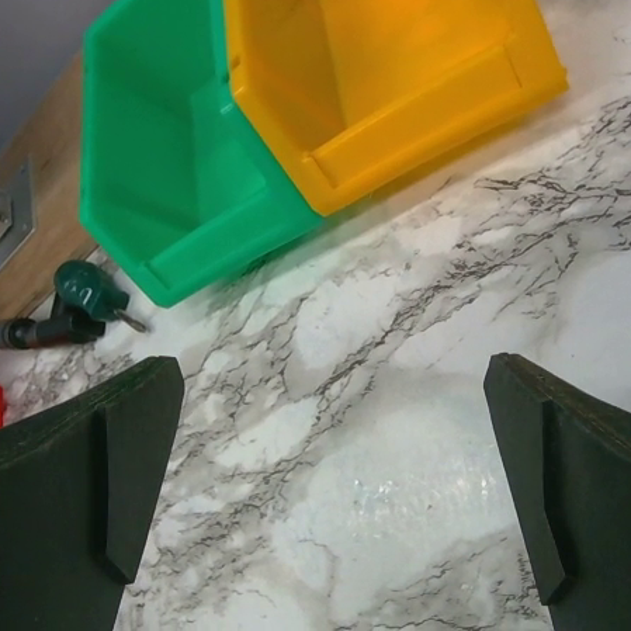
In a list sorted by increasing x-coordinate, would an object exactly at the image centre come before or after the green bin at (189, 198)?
After.

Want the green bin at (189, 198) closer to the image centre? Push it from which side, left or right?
Left.

